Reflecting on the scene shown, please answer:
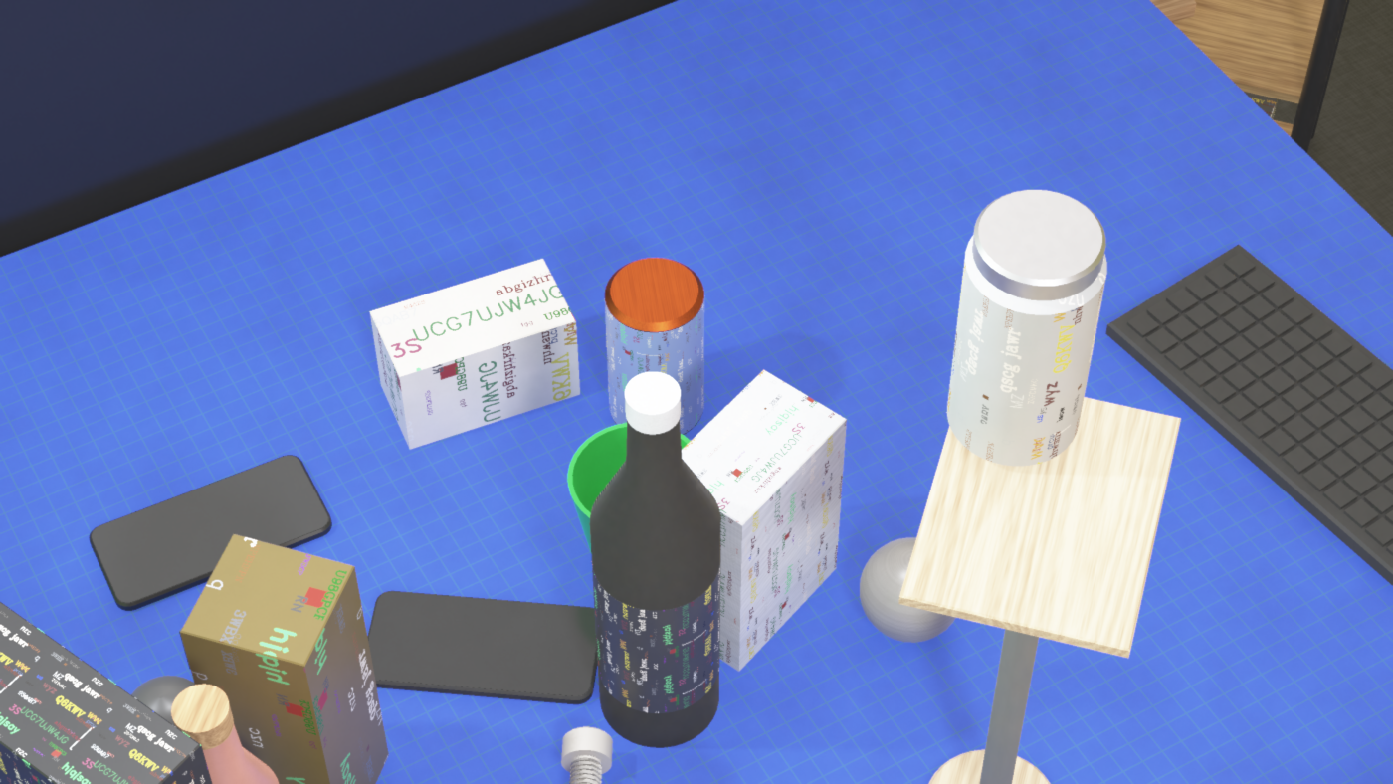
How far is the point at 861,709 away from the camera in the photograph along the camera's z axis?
1580 mm

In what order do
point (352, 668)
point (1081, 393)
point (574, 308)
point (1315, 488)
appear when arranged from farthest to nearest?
point (574, 308) > point (1315, 488) > point (352, 668) > point (1081, 393)

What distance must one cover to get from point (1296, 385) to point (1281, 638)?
0.205 metres

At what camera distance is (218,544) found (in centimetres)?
165.4

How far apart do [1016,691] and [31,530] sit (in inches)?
26.80

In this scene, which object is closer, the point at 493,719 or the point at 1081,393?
the point at 1081,393

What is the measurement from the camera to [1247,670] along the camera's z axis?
159.9 cm

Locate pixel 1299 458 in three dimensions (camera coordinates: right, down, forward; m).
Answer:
(0.407, 0.045, 1.688)

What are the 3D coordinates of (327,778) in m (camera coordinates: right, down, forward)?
(-0.214, 0.224, 1.452)

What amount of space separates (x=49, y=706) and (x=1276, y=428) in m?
0.872

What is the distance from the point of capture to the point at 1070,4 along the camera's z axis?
2.007 metres

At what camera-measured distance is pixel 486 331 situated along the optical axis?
167.9cm

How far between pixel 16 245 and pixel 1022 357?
91.3 centimetres

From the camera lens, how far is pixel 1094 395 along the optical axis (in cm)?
174.6

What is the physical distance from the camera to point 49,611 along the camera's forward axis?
1629mm

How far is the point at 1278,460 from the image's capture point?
169.1 centimetres

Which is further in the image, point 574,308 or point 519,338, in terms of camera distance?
point 574,308

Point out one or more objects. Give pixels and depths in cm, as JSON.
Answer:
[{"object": "can", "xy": [656, 332], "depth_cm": 162.8}, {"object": "box", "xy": [291, 662], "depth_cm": 136.3}]
